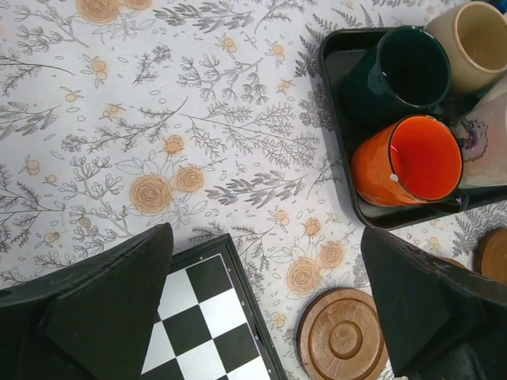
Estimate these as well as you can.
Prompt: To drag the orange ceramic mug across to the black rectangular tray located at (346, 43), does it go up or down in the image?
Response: up

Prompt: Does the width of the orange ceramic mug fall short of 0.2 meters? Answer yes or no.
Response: yes

